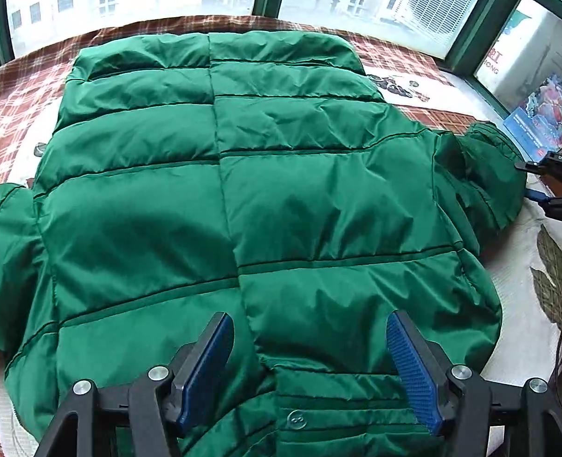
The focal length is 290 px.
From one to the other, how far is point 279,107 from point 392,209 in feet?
0.51

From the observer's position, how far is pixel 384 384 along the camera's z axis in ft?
0.50

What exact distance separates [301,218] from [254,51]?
285 mm

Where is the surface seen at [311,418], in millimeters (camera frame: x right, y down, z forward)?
(15, 106, 134)

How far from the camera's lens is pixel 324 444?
0.414 feet

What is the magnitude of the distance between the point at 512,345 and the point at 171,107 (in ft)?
1.45

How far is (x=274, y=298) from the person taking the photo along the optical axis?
17.5 cm

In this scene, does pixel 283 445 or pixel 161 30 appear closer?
pixel 283 445

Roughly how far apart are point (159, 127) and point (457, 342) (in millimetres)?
308

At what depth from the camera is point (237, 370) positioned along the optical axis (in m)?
0.15

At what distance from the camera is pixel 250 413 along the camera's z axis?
0.14 meters

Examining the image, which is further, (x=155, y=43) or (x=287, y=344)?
(x=155, y=43)

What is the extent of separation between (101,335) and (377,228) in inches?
8.46

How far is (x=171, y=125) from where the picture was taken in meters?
0.24

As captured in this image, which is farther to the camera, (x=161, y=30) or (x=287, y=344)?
(x=161, y=30)

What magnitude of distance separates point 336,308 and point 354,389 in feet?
0.18

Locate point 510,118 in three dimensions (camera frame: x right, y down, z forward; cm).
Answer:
(59.1, -30.2, 52.4)

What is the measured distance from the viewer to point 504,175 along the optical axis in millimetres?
274

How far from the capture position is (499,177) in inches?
10.41

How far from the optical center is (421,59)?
60.6cm

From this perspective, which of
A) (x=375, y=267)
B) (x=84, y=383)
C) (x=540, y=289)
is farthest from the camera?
(x=540, y=289)

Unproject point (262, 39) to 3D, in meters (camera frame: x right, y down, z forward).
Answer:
(-0.034, -0.282, 0.357)

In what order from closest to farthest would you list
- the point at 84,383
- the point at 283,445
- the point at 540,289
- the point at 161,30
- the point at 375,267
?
the point at 84,383 → the point at 283,445 → the point at 375,267 → the point at 540,289 → the point at 161,30
